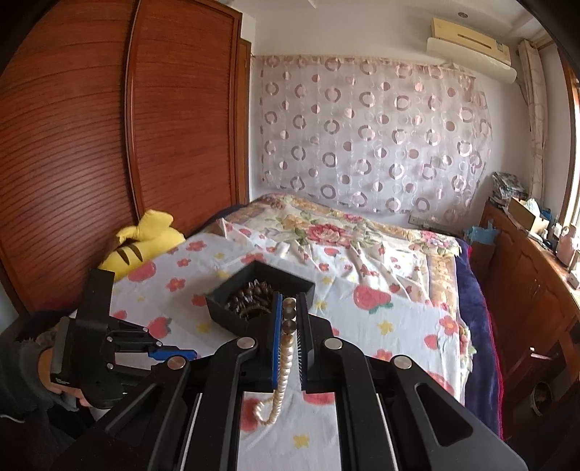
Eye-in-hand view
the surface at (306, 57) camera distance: 62.2 inches
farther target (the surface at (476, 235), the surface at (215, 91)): the surface at (476, 235)
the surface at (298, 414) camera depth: 8.6 inches
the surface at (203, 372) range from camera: 2.7 inches
